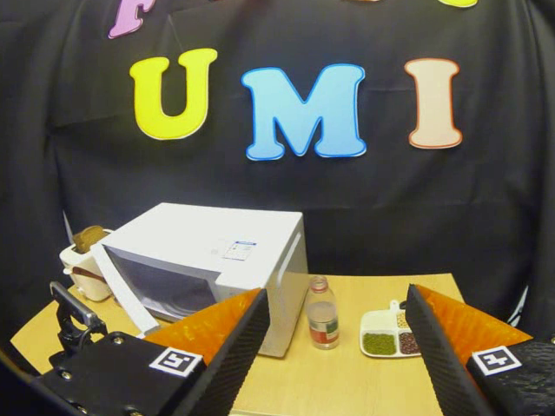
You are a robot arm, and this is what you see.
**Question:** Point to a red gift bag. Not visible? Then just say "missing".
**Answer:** missing

**Question:** What's the depth to the point at (x=511, y=249)?
**Answer:** approx. 0.633 m

**Question:** depth from camera for the door
Not visible? Then just say "missing".
**Answer:** approx. 0.654 m

